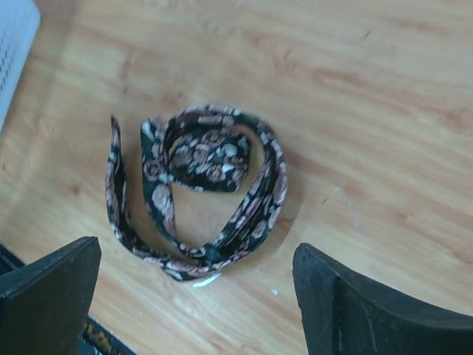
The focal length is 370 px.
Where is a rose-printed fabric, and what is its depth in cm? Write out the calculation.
Location: (195, 146)
Opposite edges: (106, 203), (287, 181)
Apparent size = √((287 − 106)² + (203 − 181)²) = 182 px
Physical size ≈ 19.5 cm
Distance = focal length × physical size ÷ apparent size = 370 × 19.5 ÷ 182 = 39.6 cm
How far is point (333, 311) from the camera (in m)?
0.10
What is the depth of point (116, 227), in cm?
39.5
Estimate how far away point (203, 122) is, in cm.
37.6
